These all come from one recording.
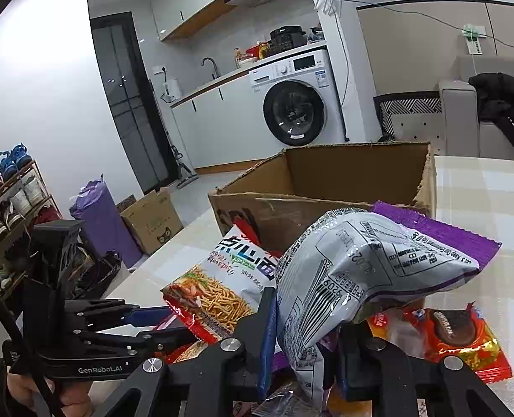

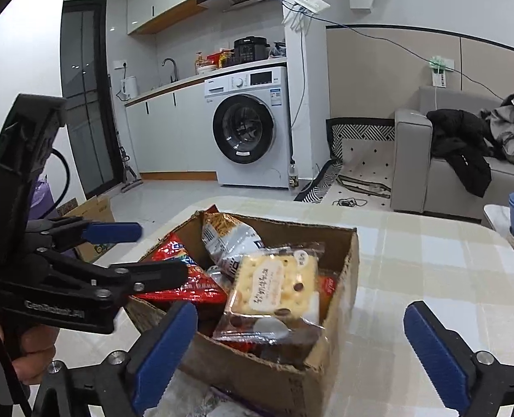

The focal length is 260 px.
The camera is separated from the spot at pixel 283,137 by 210.8 centimeters.
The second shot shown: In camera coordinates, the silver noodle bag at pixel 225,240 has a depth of 26.6 centimeters.
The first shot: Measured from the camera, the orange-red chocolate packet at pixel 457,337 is 11.6 centimeters away.
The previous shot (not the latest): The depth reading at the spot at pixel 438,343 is 11.9 centimeters.
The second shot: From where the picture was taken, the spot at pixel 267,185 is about 237.2 centimeters away.
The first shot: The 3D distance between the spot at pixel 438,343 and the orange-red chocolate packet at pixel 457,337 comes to 1.5 centimeters.
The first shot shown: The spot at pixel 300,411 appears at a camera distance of 10.0 centimeters.
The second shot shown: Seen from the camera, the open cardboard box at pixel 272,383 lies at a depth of 15.1 centimeters.
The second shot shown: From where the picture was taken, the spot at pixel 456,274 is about 29.9 centimeters away.
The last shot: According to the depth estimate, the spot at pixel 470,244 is 35.3 centimeters from the camera.
